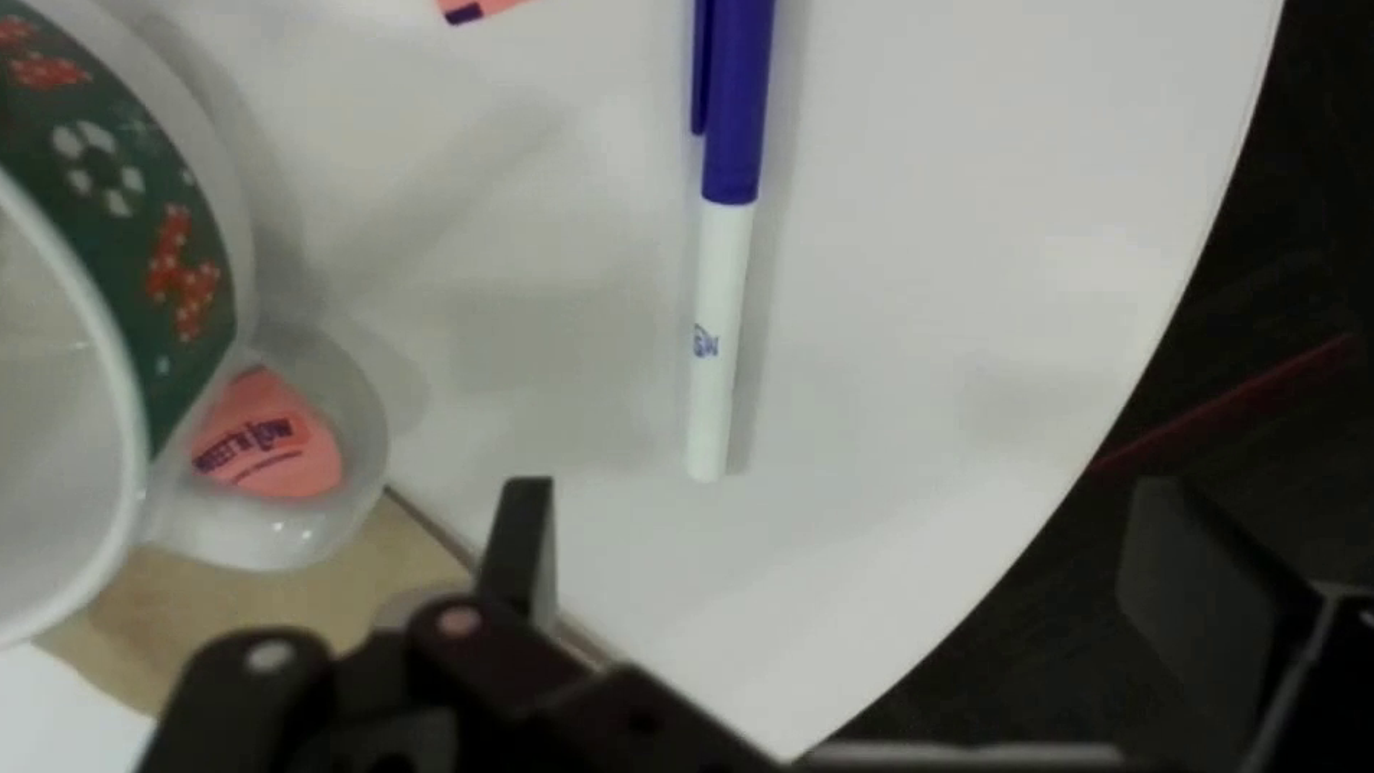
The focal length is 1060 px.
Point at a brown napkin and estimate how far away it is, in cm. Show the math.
Pixel: (178, 602)
Edge pixels: (64, 660), (433, 537)
Size in the image = √((433 − 64)² + (660 − 537)²) = 389 px
Actual size ≈ 11.1 cm
Depth = focal length × actual size ÷ size in the image = 1060 × 11.1 ÷ 389 = 30.2 cm
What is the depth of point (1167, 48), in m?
0.220
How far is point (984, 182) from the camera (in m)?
0.235
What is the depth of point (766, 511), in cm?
28.1
